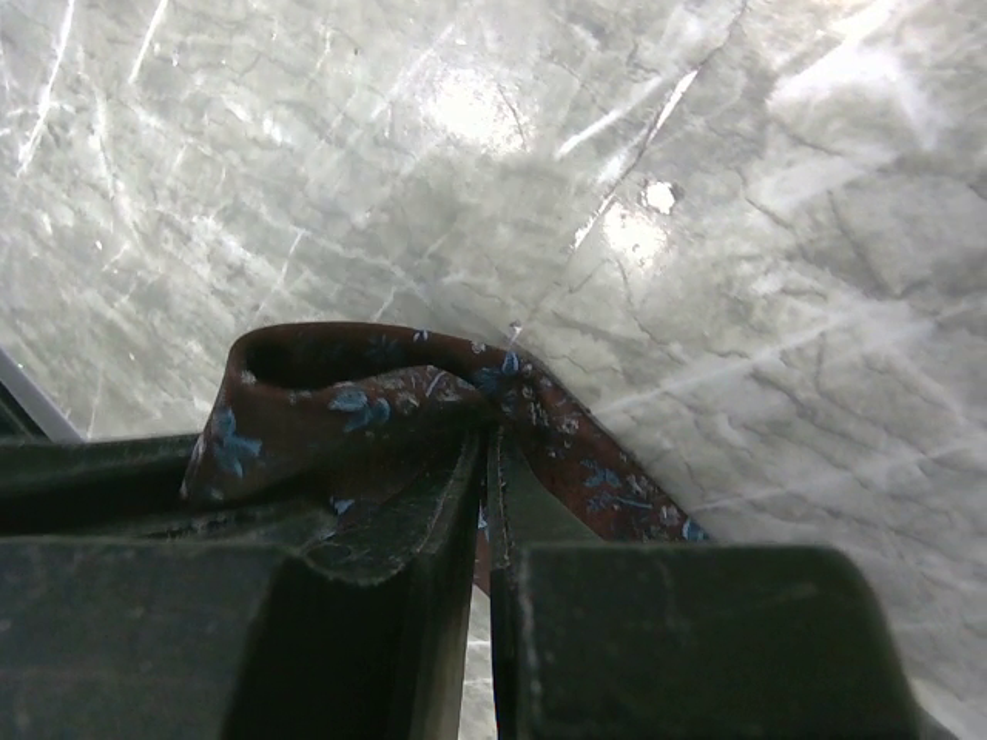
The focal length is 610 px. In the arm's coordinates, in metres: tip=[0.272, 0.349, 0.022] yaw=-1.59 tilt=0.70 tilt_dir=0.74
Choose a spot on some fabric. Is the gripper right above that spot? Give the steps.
Fabric: pixel (350, 404)
Going straight down, the gripper lands at: (500, 428)
Error right in the image ≈ -0.002 m
Error up in the image ≈ 0.027 m
Image right, in the arm's axes = (cos(yaw), sin(yaw)) = (cos(-1.59), sin(-1.59)) = (-0.019, -1.000)
Image up, in the arm's axes = (-sin(yaw), cos(yaw)) = (1.000, -0.019)
Move = error right · image right + error up · image up = -0.002 · (-0.019, -1.000) + 0.027 · (1.000, -0.019) = (0.027, 0.001) m
Goal = tip + move = (0.272, 0.349) + (0.027, 0.001) = (0.299, 0.350) m
Length of the move = √(0.027² + 0.001²) = 0.027 m
Lined up (within 0.02 m)? 0.027 ≥ 0.02, so no
